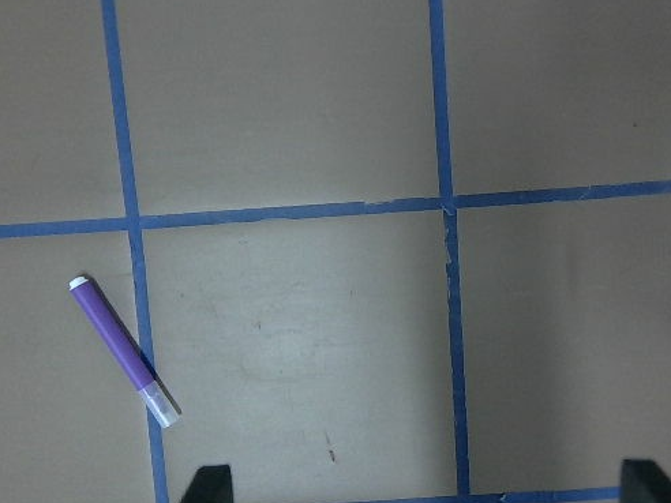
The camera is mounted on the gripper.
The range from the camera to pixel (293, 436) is 50.7 centimeters.
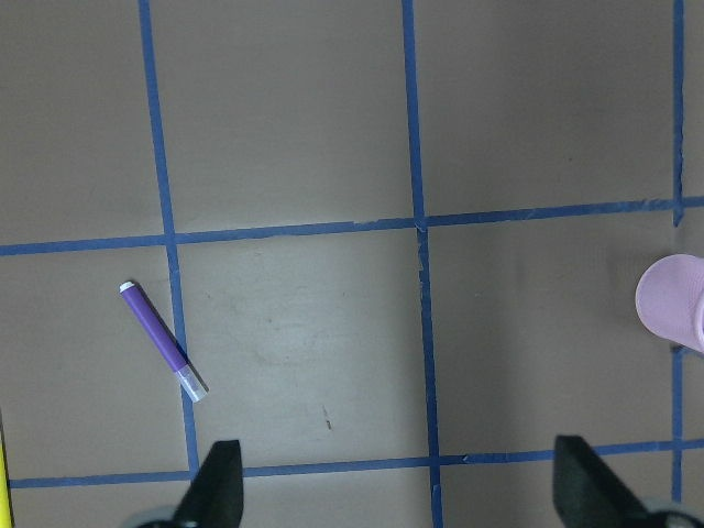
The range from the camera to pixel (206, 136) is 48.1 centimeters.
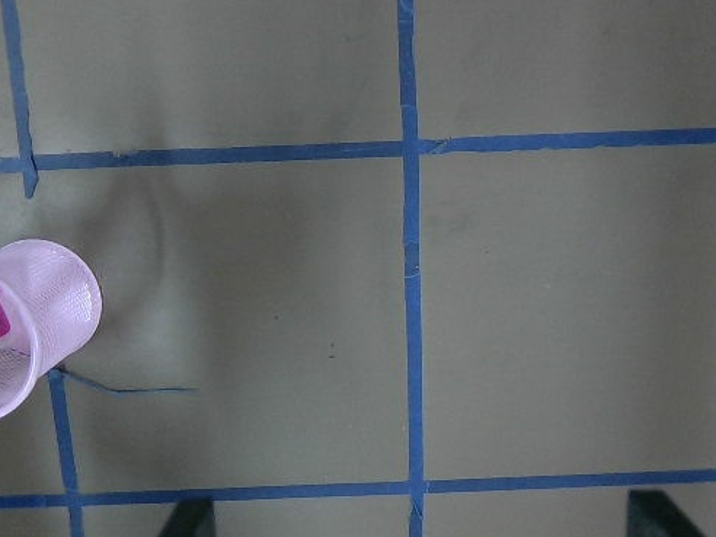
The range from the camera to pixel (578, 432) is 47.4 centimeters.
